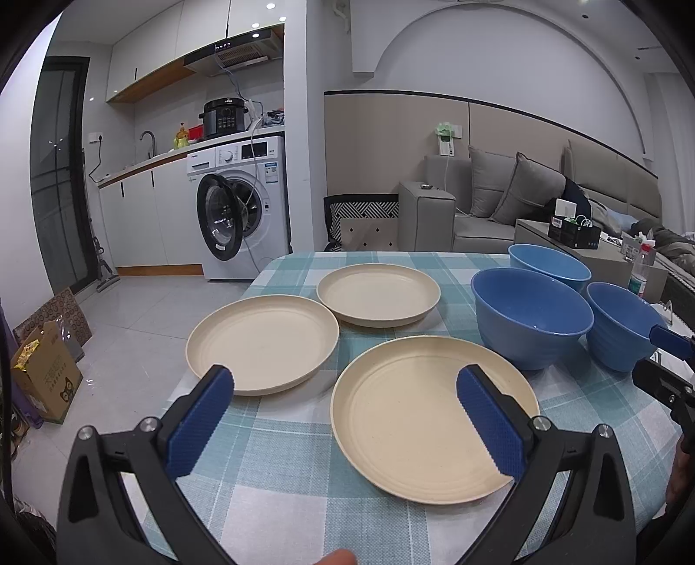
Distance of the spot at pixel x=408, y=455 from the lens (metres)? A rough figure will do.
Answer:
0.18
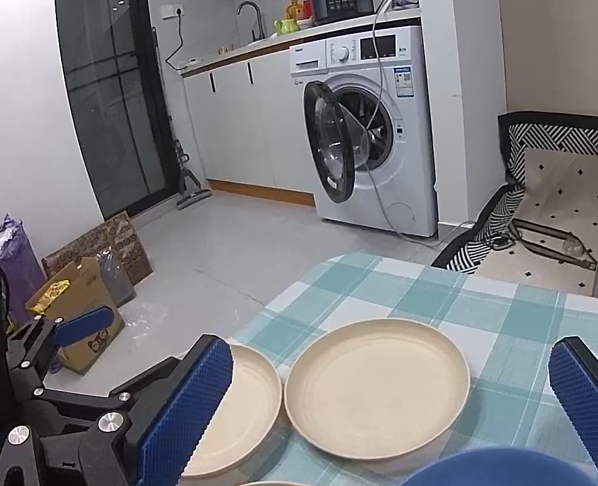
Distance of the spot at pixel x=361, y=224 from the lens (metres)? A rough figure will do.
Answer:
1.70
